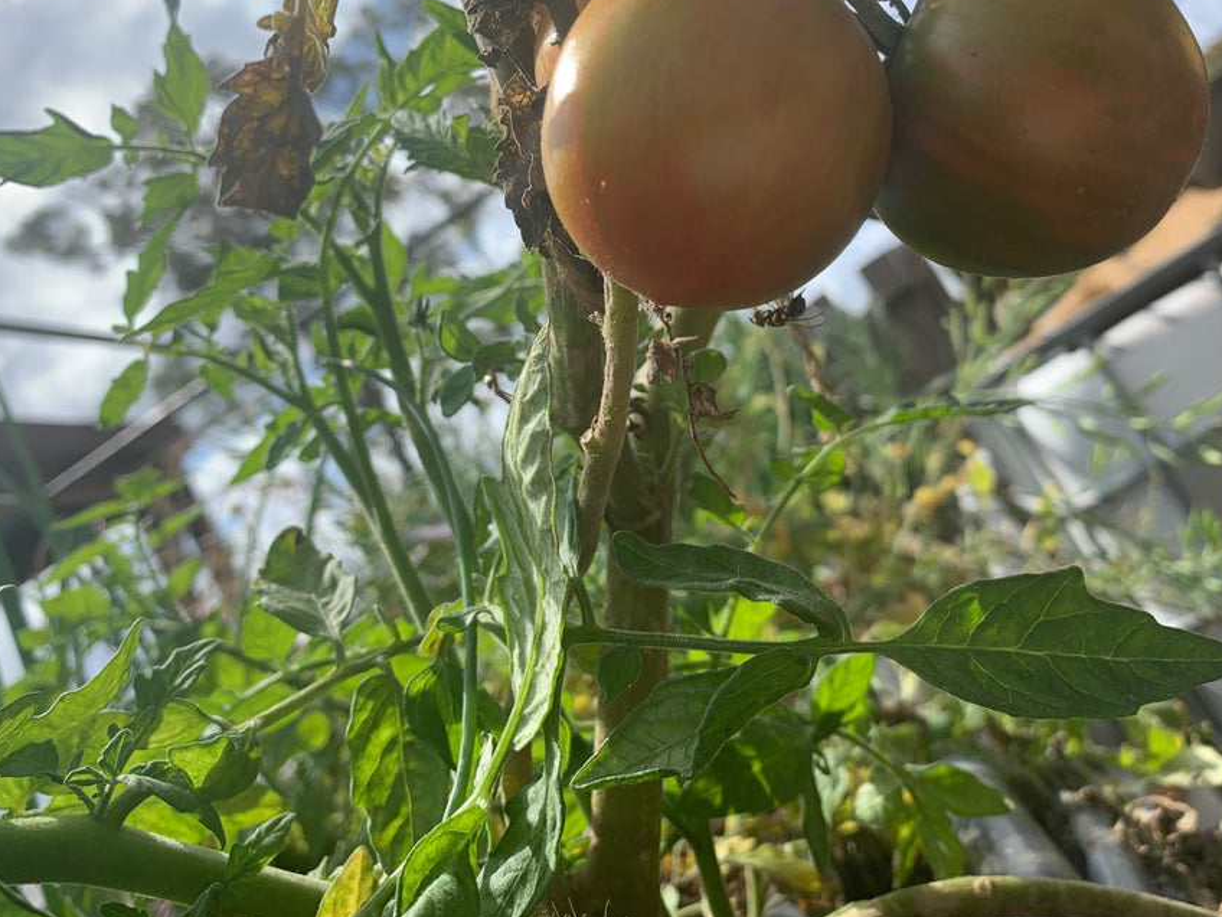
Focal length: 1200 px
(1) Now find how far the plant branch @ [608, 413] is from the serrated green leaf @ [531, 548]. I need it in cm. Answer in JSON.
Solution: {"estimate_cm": 3.4}
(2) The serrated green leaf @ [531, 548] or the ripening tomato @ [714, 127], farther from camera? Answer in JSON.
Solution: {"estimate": "serrated green leaf"}
